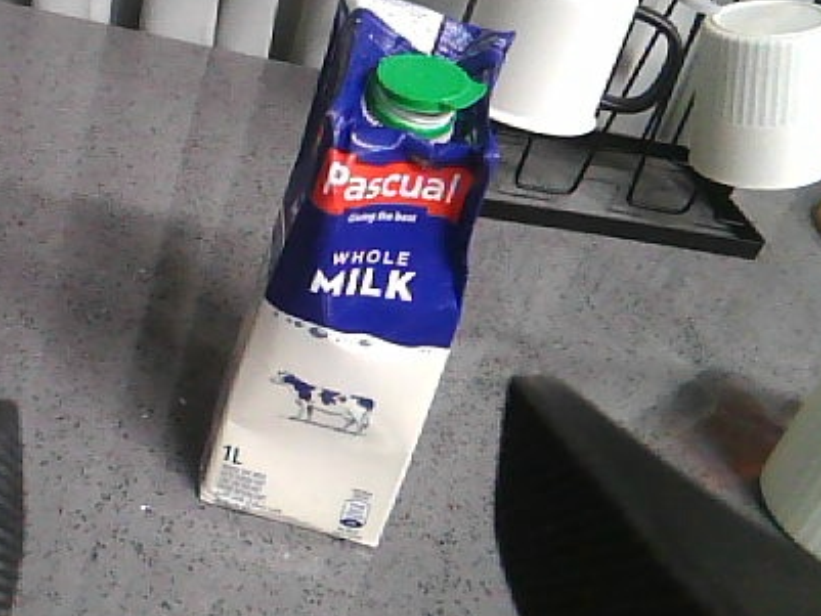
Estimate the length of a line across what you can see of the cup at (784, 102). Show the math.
True size ≈ 11.4 cm
Edges: (781, 188), (788, 0)
Apparent size = √((788 - 781)² + (188 - 0)²) = 188 px
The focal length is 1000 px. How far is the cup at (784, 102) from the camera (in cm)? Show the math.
Depth = focal length · true size / apparent size = 1000 · 11.4 / 188 = 60.6 cm
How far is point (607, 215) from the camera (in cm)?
66.4
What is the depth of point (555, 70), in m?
0.576
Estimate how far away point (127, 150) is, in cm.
61.8
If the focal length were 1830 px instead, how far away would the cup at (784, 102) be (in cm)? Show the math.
Depth = focal length · true size / apparent size = 1830 · 11.4 / 188 = 111.0 cm
